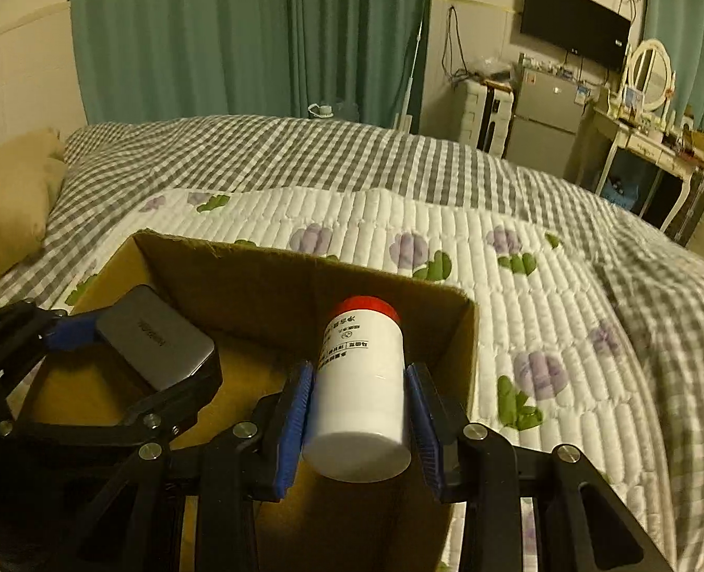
Point to a cardboard box. Answer in JSON.
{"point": [276, 275]}
What's the camera's distance to the bed at (516, 260), in centimeters? Answer in JSON.
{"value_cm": 29.9}
If you stretched a string from pixel (259, 473) straight to pixel (192, 306), how long would it be, in centimeters? Answer in JSON.
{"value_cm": 19.5}
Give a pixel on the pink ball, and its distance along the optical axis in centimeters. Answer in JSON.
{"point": null, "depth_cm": null}
